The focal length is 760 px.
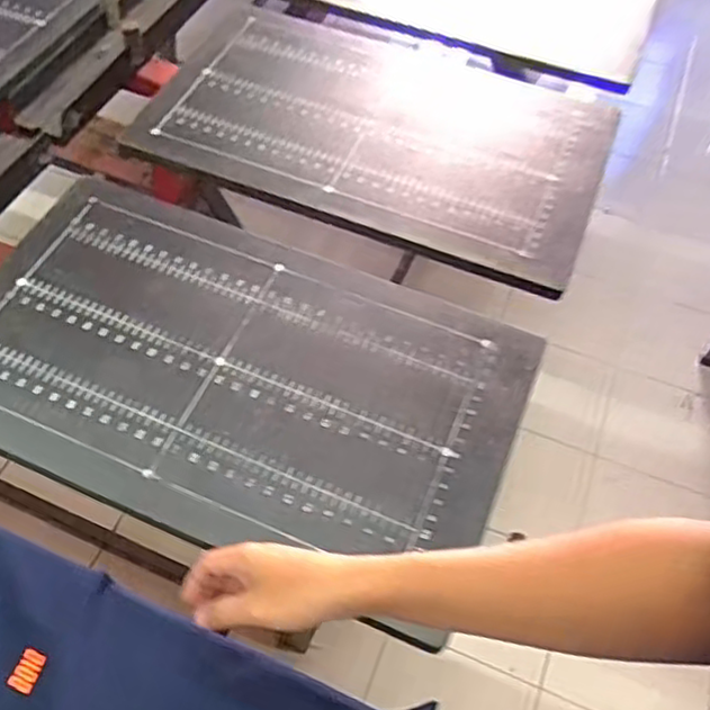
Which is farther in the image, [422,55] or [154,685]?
[422,55]

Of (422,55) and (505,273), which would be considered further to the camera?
(422,55)

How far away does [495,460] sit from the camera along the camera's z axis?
798 mm

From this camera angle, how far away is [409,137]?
1164mm

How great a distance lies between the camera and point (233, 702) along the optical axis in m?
0.573

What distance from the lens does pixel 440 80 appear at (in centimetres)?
131.9

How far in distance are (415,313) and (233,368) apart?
231 millimetres

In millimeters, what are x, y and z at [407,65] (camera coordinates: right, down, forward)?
(68, -445, 1318)

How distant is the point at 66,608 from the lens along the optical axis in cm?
58.4

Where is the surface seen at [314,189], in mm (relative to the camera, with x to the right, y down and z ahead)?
(-61, -209, 1038)

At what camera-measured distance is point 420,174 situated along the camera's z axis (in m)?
1.089

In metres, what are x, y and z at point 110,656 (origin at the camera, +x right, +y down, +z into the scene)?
(-0.198, 0.247, 0.569)

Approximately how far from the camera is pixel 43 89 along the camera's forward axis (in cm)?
108.5

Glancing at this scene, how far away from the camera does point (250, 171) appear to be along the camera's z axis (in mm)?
1043

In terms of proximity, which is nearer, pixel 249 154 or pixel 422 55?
pixel 249 154

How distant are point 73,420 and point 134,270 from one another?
22.7 centimetres

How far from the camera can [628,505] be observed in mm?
2010

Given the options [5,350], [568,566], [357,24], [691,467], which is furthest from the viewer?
[691,467]

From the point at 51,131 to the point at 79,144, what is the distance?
0.136m

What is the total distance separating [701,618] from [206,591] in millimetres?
334

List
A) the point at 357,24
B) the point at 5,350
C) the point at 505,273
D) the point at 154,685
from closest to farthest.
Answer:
the point at 154,685, the point at 5,350, the point at 505,273, the point at 357,24

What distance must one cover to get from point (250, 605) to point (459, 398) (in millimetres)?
396

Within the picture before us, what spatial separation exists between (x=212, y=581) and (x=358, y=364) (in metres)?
0.350
